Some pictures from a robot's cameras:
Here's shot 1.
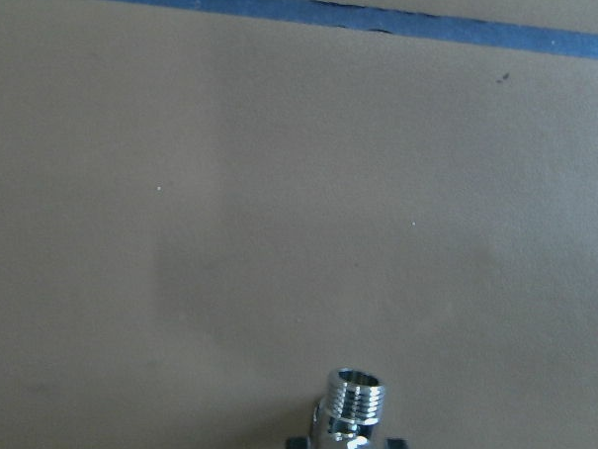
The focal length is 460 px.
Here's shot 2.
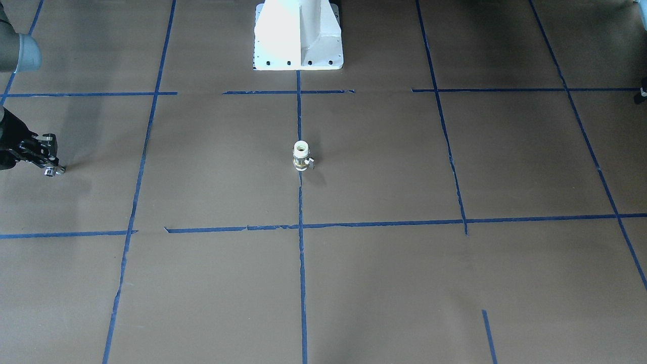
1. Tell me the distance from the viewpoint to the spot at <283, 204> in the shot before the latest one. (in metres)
0.189 metres.
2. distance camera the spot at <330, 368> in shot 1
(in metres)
0.190 metres.
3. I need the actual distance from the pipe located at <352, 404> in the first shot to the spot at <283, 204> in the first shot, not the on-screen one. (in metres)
0.081 metres.
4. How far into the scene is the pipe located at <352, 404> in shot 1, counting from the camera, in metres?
0.158 metres.
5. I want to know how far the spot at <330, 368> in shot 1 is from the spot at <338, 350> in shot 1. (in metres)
0.008 metres.
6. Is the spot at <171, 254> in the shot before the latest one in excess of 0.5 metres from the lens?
No.
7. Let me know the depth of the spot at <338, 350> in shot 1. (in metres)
0.189 metres.
